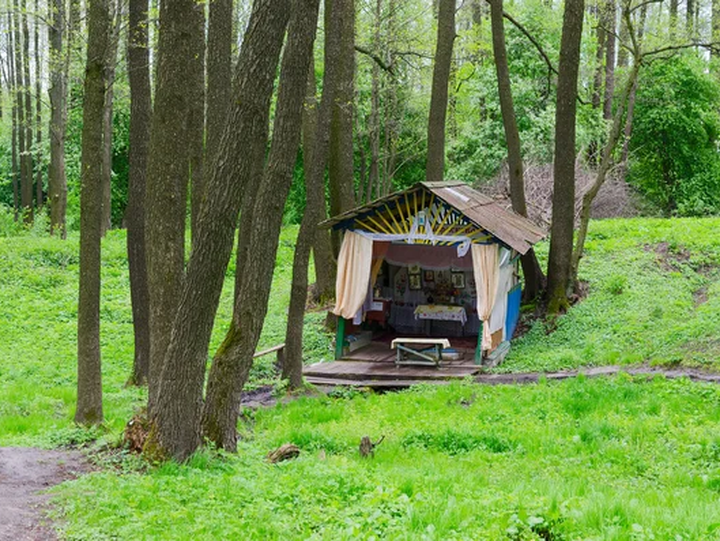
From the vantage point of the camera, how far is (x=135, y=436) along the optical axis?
8712 millimetres

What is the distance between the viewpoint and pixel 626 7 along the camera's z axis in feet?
59.5

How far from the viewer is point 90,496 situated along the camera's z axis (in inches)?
275

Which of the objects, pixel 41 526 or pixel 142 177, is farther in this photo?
pixel 142 177

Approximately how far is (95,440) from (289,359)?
5062 millimetres

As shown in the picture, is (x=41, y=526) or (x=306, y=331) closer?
(x=41, y=526)

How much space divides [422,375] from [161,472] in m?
8.62

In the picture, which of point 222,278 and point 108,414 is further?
point 108,414

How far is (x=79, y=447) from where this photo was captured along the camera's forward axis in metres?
9.73

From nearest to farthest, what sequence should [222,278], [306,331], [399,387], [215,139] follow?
[222,278], [215,139], [399,387], [306,331]

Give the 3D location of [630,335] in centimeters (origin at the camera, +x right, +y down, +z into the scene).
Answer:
(524, 126, 1649)

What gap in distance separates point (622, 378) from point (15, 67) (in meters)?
39.5

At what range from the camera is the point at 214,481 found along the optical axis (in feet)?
24.0

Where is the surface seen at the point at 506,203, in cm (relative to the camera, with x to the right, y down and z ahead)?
(467, -212, 2712)

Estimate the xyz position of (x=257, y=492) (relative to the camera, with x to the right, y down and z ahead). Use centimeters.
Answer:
(-81, 176, 679)

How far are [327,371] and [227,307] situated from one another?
7.22 meters

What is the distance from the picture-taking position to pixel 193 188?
1418 cm

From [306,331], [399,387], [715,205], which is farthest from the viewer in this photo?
[715,205]

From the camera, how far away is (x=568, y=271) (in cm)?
1968

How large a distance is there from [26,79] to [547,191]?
1023 inches

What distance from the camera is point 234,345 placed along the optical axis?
29.7 ft

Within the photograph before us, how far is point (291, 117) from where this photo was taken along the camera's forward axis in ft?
30.6

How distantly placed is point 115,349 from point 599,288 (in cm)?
1122
